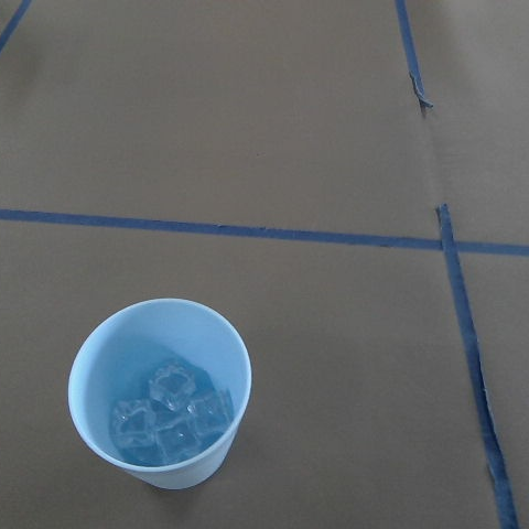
From this photo, how wide is the ice at [173, 385]? Roughly is fine.
=> 2cm
Report the depth value at the ice at [173, 385]. Roughly is fine.
=> 27cm
